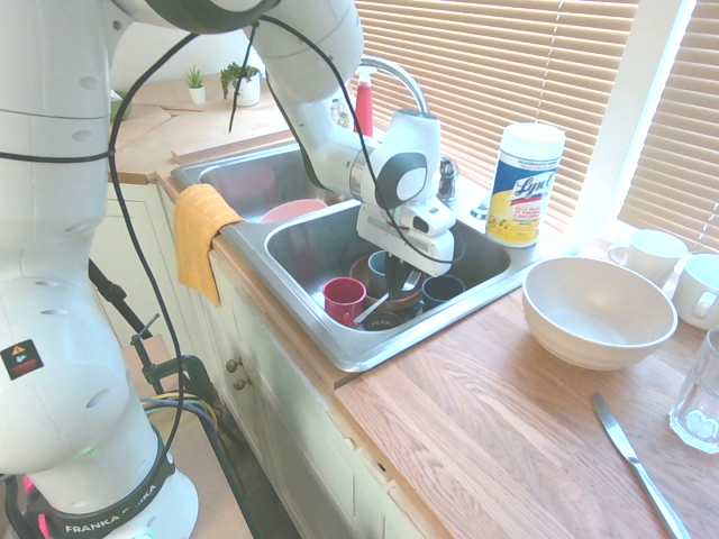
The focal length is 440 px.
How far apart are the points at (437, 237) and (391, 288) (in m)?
0.172
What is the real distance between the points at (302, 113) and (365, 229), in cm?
29.1
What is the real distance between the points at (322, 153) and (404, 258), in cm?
24.1
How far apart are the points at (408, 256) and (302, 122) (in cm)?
29.5
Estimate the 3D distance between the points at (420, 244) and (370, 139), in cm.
20.0
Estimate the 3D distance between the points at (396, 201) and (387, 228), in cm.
16.5
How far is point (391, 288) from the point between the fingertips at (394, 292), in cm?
1.9
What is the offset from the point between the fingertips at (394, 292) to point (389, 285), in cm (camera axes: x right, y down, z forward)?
-1.2, -1.3, -1.3
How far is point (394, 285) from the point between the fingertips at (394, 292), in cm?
2.9
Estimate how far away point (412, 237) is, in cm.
74.8
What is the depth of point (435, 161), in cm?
67.8
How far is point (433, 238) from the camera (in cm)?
70.5
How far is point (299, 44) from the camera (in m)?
0.411
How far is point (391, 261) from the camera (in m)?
0.816
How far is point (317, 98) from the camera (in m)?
0.470
